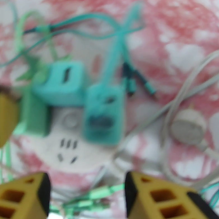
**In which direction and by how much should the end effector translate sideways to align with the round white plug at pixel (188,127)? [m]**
0.089 m to the right.

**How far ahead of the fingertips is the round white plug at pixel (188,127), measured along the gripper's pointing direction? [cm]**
5.9 cm.

